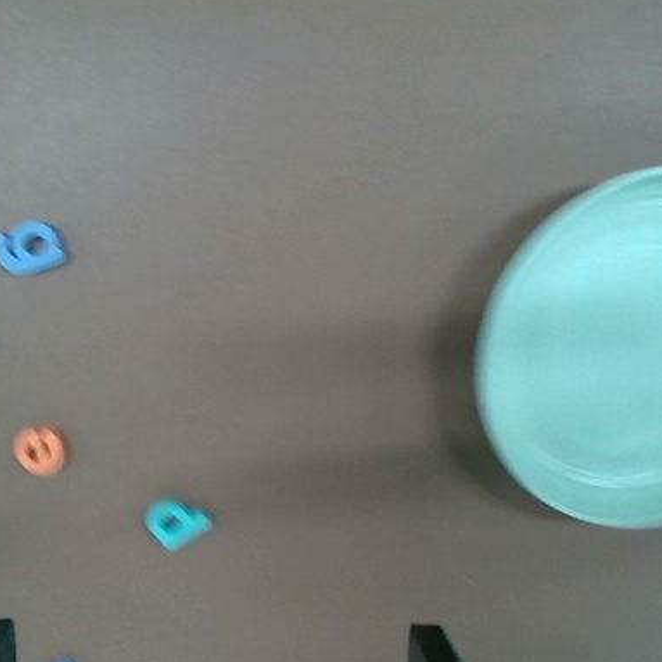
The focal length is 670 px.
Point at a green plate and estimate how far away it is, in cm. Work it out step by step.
Position in the image: (643, 348)
Edge pixels: (642, 171), (642, 528)
Apparent size = 528 − 171 = 357 px
Real size ≈ 20.0 cm
Depth = focal length × real size ÷ apparent size = 670 × 20.0 ÷ 357 = 37.5 cm
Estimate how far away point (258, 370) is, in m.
0.377
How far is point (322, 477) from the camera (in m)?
0.395
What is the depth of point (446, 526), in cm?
40.6
